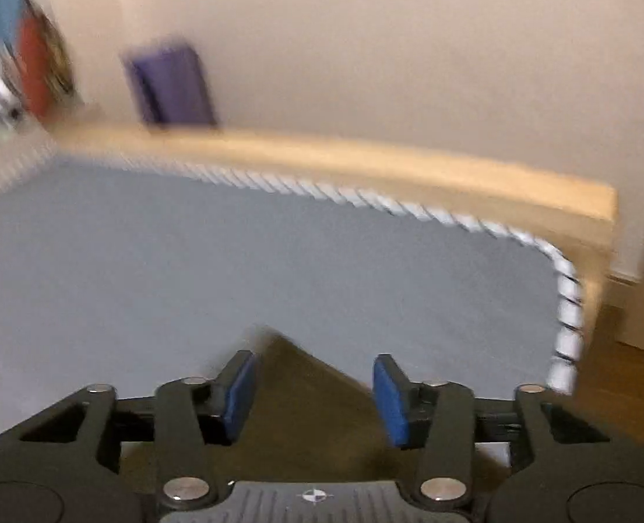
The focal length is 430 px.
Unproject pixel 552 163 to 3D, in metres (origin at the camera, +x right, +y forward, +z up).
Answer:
(0.446, 0.743, 0.188)

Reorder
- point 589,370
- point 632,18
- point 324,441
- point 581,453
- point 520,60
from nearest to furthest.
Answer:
point 581,453
point 324,441
point 632,18
point 520,60
point 589,370

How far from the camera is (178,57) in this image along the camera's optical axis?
1055 mm

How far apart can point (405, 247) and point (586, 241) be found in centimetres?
19.2

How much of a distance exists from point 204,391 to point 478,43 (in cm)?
81.2

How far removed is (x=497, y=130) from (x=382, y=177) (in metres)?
0.408

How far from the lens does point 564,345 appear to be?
0.297 m

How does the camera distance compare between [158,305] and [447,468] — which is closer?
[447,468]

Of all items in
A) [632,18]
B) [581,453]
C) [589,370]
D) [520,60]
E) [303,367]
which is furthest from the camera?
[589,370]

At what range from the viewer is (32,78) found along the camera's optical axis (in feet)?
3.436

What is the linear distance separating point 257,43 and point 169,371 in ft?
2.951

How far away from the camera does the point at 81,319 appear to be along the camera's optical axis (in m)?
0.430

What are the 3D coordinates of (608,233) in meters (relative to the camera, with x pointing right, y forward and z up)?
(0.286, 0.367, 0.028)

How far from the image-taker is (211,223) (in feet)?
1.846

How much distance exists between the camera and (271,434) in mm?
281

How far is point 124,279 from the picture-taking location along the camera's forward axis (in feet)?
1.587

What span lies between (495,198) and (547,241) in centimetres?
7.2

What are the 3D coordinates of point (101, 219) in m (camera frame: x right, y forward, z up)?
(-0.367, 0.657, 0.069)

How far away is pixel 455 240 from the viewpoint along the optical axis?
1.427 ft

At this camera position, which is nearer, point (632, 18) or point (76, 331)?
point (76, 331)

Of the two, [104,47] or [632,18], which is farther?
[104,47]

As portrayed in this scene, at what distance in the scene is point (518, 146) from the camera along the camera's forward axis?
0.766m

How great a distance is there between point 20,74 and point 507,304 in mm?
1517
